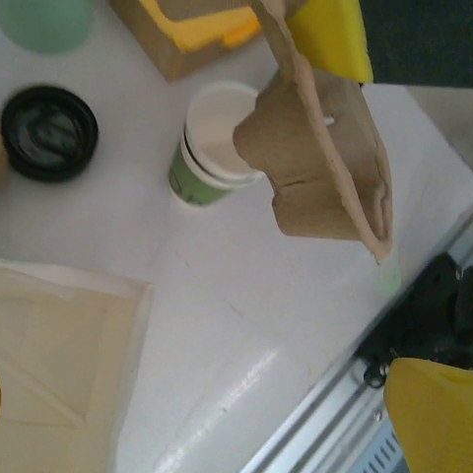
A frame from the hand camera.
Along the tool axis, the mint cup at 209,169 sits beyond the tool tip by 245mm.
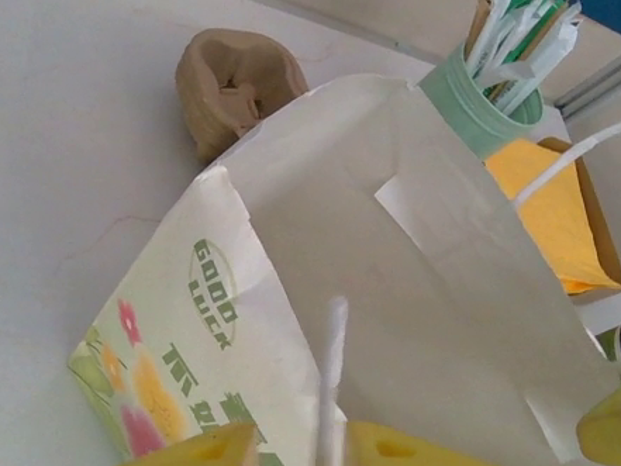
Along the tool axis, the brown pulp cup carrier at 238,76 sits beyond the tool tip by 434mm.
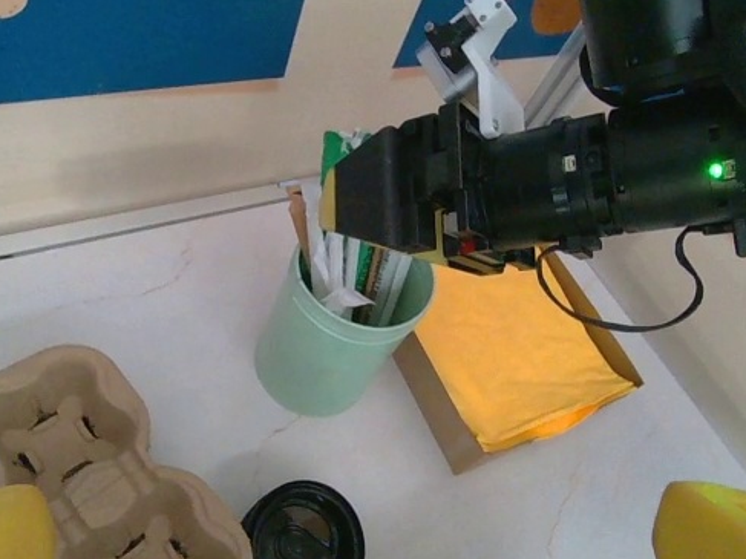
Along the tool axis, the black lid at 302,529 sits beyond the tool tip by 251mm.
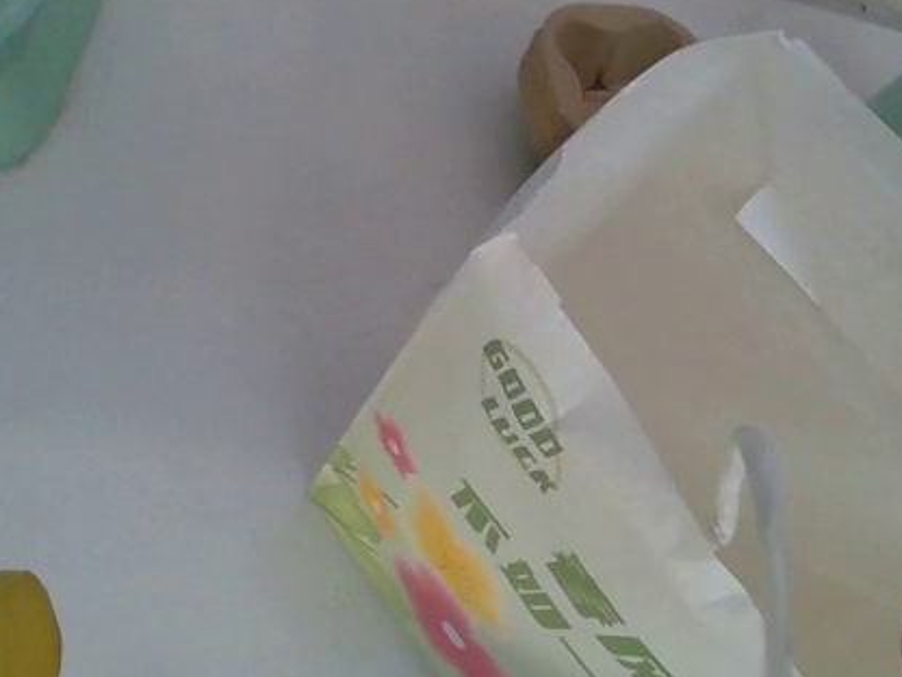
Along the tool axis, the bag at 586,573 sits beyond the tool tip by 81mm.
